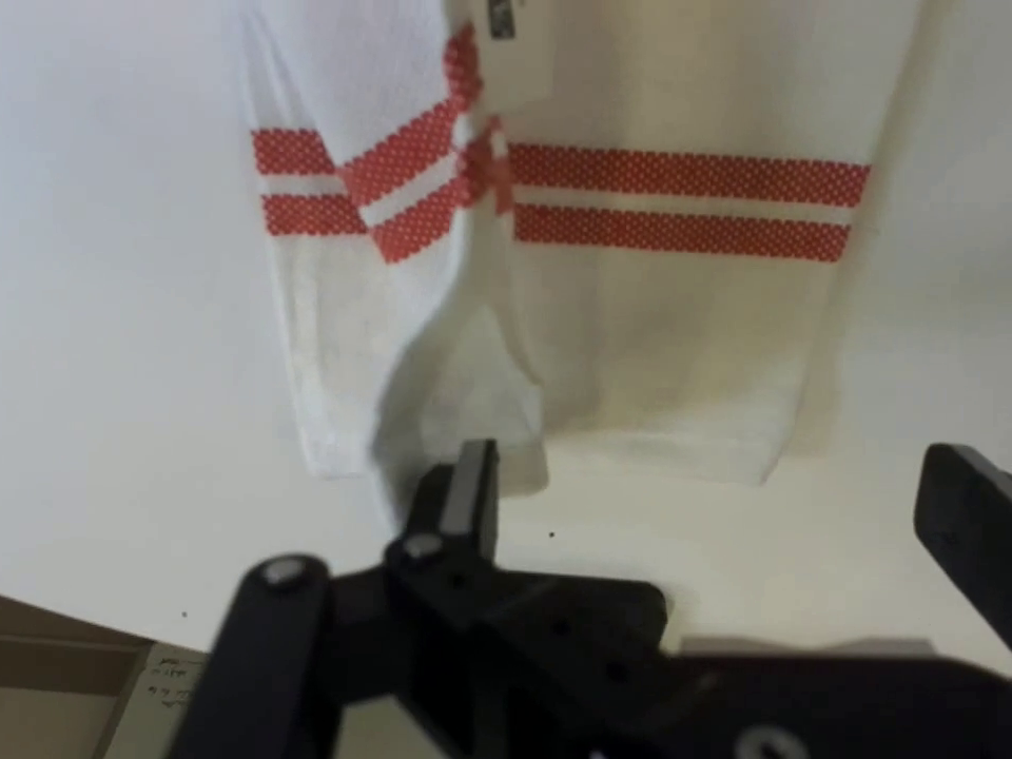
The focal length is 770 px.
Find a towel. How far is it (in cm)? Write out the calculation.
Position in the image: (665, 336)
Edges: (273, 259), (842, 259)
Span in the image = 842 - 273 = 569 px
Actual span: about 14.1 cm
Depth = focal length * actual span / span in the image = 770 * 14.1 / 569 = 19.1 cm
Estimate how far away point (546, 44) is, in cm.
16.6
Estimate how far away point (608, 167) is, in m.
0.182
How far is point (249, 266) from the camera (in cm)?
19.5
